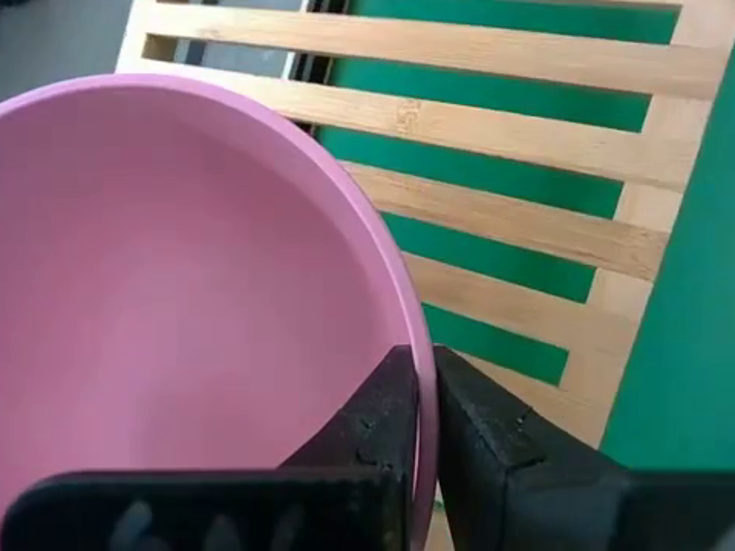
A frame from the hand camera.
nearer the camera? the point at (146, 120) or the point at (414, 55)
the point at (146, 120)

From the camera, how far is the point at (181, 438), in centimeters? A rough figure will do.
15 cm

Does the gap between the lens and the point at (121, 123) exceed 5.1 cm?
yep

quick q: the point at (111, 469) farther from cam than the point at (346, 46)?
nope

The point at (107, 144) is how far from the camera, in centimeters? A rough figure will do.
13 cm

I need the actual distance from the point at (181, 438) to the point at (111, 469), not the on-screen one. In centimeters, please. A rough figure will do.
2 cm

